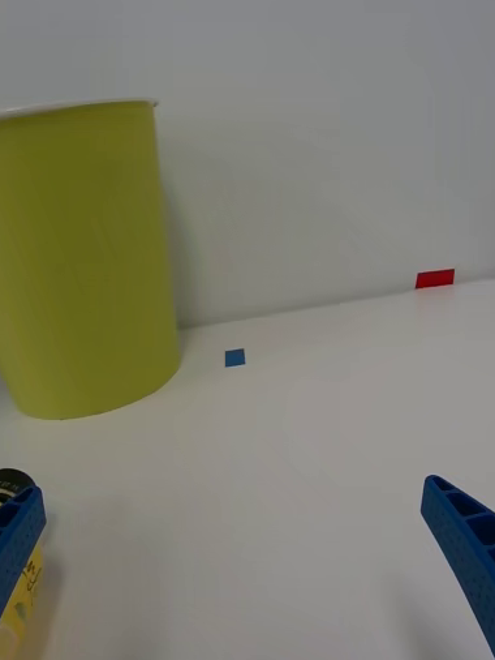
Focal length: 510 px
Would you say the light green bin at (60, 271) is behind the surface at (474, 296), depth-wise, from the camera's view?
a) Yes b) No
b)
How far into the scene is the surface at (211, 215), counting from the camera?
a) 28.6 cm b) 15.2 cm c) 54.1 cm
c)
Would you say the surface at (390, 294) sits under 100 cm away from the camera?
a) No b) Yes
b)
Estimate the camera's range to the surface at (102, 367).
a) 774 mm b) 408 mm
b)
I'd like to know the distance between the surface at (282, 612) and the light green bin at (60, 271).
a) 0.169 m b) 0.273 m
b)
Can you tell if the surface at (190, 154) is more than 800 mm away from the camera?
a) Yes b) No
b)
